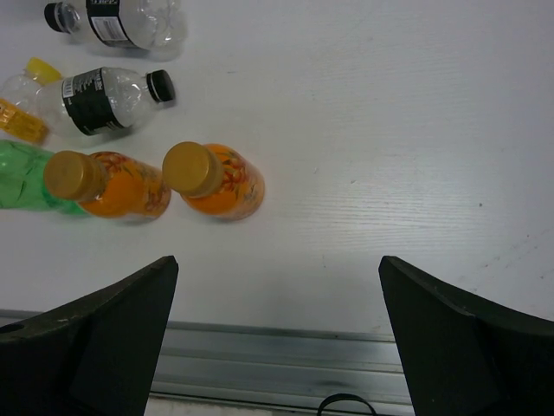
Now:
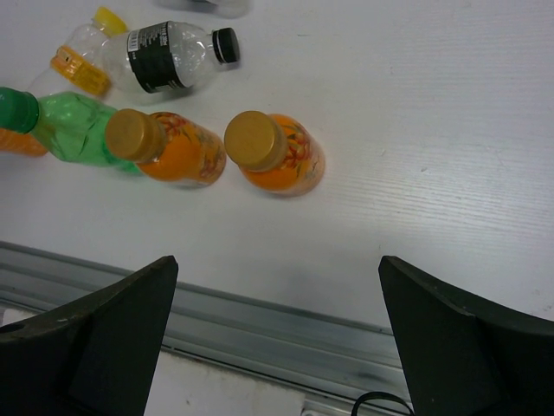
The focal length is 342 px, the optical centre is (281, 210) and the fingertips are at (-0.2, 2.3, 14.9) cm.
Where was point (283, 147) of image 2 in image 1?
[219, 172]
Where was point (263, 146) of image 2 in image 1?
[199, 172]
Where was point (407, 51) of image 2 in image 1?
[325, 80]
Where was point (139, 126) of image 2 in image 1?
[78, 165]
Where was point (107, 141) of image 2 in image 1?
[47, 184]
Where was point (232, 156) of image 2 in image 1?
[171, 185]
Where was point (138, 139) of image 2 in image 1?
[78, 179]
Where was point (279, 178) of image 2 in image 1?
[219, 201]
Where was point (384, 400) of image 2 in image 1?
[346, 401]
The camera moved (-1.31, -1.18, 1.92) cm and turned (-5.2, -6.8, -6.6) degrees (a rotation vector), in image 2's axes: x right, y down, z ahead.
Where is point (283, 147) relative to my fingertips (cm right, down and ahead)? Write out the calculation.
Same point in image 1: (219, 172)
Lens distortion: small
Corrected for the turn = (219, 172) rotated by (5.2, 6.8, 6.6) degrees = (266, 136)
Parallax in x = 266 - 283 = -17 px
Pixels from centre = 266 - 281 = -15 px
Depth = (focal length * move right - pixels from centre * move ahead) / parallax = (342 * (-1.31) - (-15) * 1.92) / (-17) = (-448.02 - (-28.8)) / (-17) = -419.22 / (-17) = 24.7 cm
Right of the camera = (x - centre x) * depth / focal length = (283 - 281) * 24.7 / 342 = 0.1 cm
Down from the camera = (y - centre y) * depth / focal length = (147 - 210) * 24.7 / 342 = -4.5 cm
Offset = (right, down, depth) - fingertips = (0.1, -4.5, 24.7) - (-0.2, 2.3, 14.9) = (0.3, -6.8, 9.8) cm
Between the fingers? no
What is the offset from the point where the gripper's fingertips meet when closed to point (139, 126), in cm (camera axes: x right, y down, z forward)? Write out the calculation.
Same point in image 1: (78, 165)
Lens distortion: small
Corrected for the turn = (78, 165) rotated by (5.2, 6.8, 6.6) degrees = (134, 117)
Parallax in y = 117 - 126 = -9 px, too small to triangulate
Depth ≈ 25.5 cm
Right of the camera = (x - centre x) * depth / focal length = (139 - 281) * 25.5 / 342 = -10.6 cm
Down from the camera = (y - centre y) * depth / focal length = (126 - 210) * 25.5 / 342 = -6.3 cm
Offset = (right, down, depth) - fingertips = (-10.6, -6.3, 25.5) - (-0.2, 2.3, 14.9) = (-10.4, -8.6, 10.6) cm
Between the fingers? no
